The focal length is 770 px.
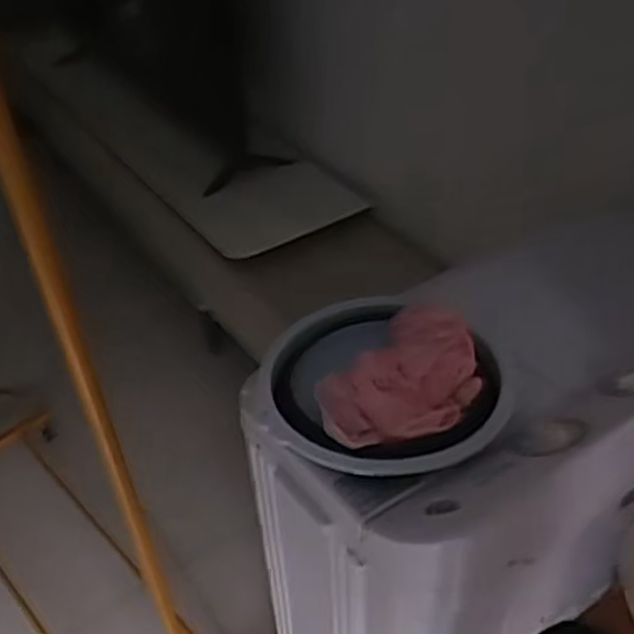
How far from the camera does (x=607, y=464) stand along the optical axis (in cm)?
85.2

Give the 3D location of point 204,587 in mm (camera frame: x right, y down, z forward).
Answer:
(-249, 594, 1668)

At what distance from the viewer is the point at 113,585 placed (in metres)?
1.60

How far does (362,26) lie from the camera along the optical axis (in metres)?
1.19

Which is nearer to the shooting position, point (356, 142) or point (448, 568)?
point (448, 568)

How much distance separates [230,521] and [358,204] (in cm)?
78.8

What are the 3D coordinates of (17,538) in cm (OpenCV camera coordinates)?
(-64.2, 47.6, 158.7)

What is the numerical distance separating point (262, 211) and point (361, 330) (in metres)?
0.89

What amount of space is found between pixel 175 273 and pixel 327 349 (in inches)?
39.18

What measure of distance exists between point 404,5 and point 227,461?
4.714ft

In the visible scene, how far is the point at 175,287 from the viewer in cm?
192.3

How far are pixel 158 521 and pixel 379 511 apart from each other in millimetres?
976

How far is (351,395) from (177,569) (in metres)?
0.97

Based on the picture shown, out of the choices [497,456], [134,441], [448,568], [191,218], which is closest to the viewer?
[448,568]

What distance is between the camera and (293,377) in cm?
95.5

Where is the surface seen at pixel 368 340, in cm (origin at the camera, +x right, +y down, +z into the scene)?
(6.1, 2.9, 97.7)

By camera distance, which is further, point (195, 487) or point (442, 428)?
point (195, 487)

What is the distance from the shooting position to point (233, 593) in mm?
1699

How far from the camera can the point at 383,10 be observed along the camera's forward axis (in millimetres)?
1090

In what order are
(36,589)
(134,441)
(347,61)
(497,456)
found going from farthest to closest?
1. (134,441)
2. (36,589)
3. (347,61)
4. (497,456)

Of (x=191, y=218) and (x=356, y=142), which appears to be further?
(x=191, y=218)

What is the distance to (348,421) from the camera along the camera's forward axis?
847 mm

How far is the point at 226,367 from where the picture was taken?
6.746 ft
